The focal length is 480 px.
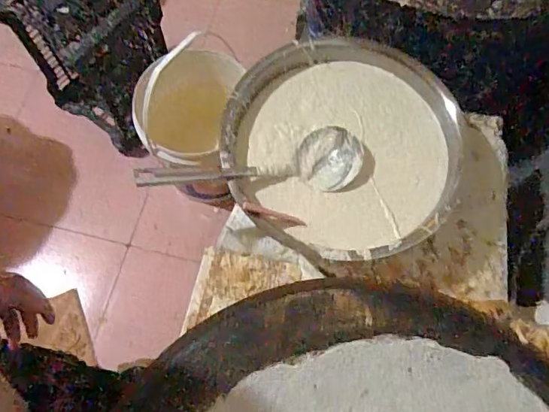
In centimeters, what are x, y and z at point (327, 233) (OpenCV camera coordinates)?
(9.0, 4.6, 81.8)

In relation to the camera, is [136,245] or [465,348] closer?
[465,348]

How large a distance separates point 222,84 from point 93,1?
39.9 cm

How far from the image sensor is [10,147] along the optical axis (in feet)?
4.884

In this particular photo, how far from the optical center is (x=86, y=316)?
1375 mm

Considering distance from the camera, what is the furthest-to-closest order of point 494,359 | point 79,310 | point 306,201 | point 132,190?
1. point 132,190
2. point 79,310
3. point 306,201
4. point 494,359

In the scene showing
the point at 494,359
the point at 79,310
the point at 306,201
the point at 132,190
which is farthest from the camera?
the point at 132,190

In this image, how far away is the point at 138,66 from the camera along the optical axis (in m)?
1.419

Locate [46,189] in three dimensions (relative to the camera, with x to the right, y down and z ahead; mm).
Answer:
(-702, -52, 1490)

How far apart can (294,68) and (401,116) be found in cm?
20.5

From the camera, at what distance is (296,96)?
854 millimetres

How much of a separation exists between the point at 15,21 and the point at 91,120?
1.229 ft

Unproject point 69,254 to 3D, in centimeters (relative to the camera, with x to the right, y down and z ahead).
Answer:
(-60.7, 14.4, 143.4)

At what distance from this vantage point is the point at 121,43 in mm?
1365

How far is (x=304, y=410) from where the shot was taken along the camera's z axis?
0.467 meters

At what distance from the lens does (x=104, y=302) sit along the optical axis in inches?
55.06

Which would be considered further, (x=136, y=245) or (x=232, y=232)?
(x=136, y=245)

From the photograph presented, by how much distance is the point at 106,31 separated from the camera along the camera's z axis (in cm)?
133.0

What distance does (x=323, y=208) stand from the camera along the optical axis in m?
0.811

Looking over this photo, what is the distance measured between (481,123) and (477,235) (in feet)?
0.745

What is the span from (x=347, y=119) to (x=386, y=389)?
51.0 cm

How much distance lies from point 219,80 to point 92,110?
45.6cm

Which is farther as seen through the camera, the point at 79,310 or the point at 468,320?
the point at 79,310
